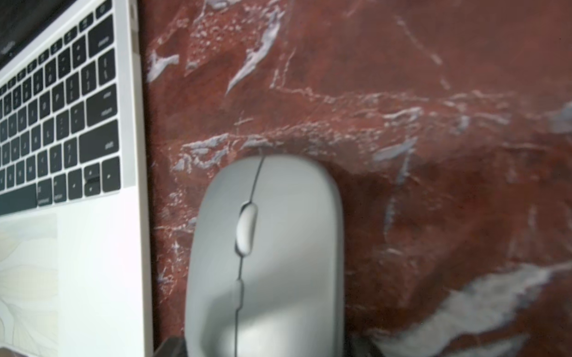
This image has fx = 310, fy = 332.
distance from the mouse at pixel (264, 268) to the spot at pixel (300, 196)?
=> ~2 centimeters
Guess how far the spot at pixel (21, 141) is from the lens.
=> 22 centimeters or so.
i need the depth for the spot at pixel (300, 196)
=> Somewhere near 9 centimeters.
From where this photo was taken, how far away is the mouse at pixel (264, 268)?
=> Maybe 9 centimeters.
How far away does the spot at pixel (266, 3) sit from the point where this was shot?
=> Its depth is about 12 centimeters.
